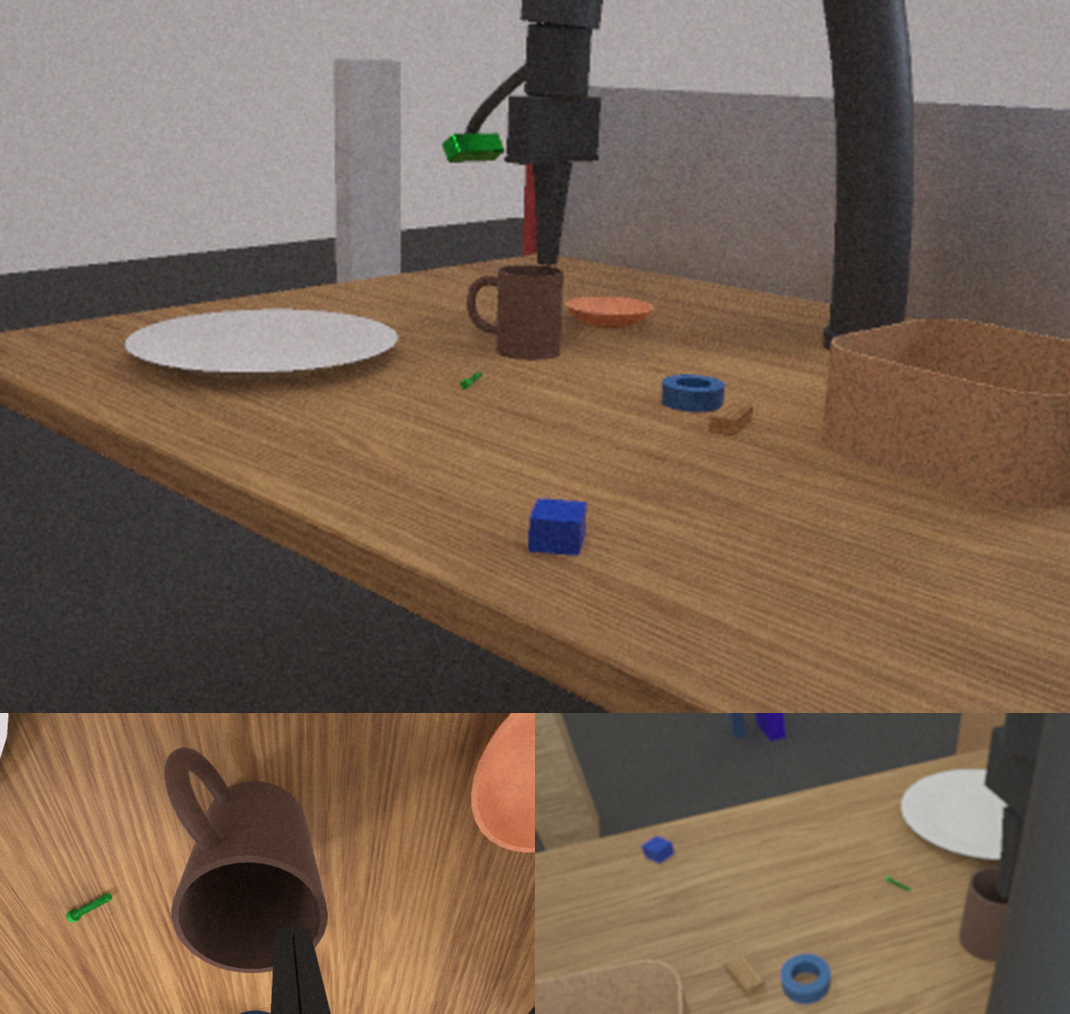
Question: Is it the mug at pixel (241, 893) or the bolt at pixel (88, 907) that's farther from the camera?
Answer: The bolt is the farther one.

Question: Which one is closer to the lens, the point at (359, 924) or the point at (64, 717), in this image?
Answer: The point at (64, 717) is nearer.

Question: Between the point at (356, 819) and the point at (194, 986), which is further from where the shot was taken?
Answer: the point at (194, 986)

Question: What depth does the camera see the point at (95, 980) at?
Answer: I'd estimate 292 millimeters.

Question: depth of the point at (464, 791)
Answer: About 197 millimeters from the camera.

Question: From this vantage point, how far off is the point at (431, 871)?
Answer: Its depth is about 228 millimeters.

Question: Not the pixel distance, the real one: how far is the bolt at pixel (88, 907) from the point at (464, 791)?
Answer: Straight line: 265 millimeters.

